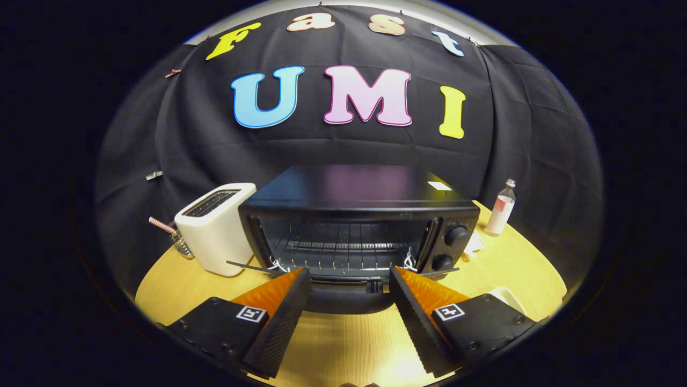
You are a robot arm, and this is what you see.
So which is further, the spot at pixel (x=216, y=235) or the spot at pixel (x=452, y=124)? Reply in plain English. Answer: Comparing the spot at pixel (x=216, y=235) with the spot at pixel (x=452, y=124), the object at greater depth is the spot at pixel (x=452, y=124).
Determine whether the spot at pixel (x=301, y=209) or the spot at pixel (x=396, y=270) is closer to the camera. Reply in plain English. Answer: Between the spot at pixel (x=396, y=270) and the spot at pixel (x=301, y=209), the nearer to the camera turns out to be the spot at pixel (x=396, y=270).
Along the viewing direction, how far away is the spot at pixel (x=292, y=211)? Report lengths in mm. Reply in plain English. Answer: The distance from the camera to the spot at pixel (x=292, y=211) is 202 mm.
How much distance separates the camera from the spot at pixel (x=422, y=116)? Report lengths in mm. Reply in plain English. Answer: From where the picture was taken, the spot at pixel (x=422, y=116) is about 634 mm away.
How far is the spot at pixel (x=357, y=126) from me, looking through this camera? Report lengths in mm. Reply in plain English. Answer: Seen from the camera, the spot at pixel (x=357, y=126) lies at a depth of 635 mm.
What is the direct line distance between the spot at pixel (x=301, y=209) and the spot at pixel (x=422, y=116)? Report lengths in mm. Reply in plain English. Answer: From the spot at pixel (x=301, y=209) to the spot at pixel (x=422, y=116) it is 716 mm.
